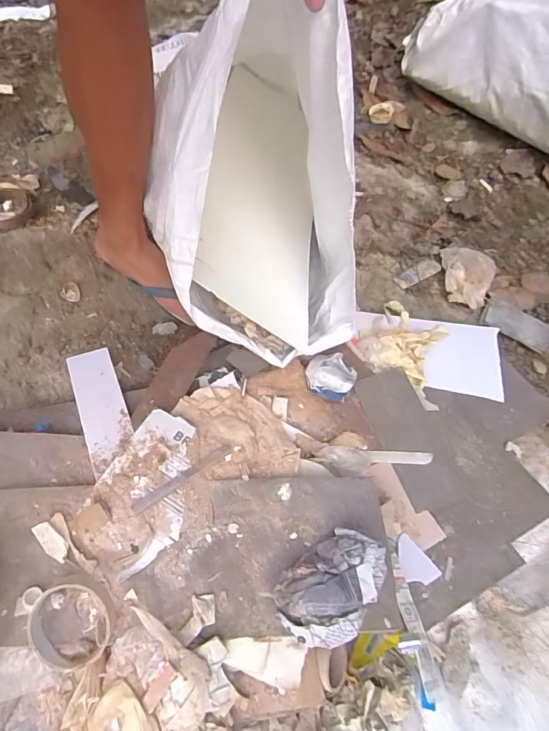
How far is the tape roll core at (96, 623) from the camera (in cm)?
45.9
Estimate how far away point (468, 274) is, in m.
0.75
